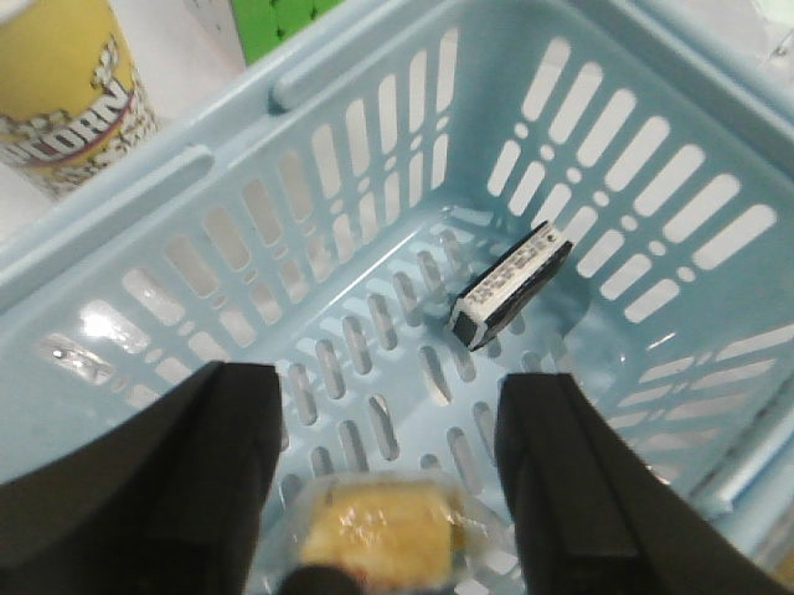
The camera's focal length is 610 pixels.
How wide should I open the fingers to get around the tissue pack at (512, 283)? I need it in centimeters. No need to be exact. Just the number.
3
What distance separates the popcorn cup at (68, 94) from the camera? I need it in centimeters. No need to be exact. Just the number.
30
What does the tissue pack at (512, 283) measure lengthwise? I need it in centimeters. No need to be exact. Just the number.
8
